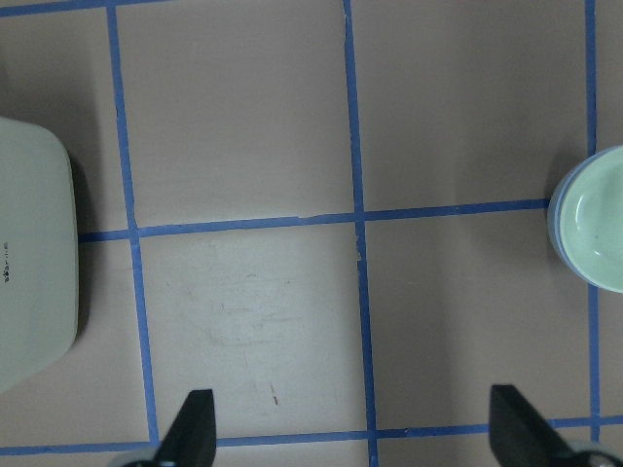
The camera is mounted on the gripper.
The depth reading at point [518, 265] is 47.1 cm.
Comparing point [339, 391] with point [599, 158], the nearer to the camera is point [599, 158].
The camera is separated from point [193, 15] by 45.6 cm.
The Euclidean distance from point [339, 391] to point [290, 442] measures 8.0 cm.
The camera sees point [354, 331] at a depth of 48.2 cm.
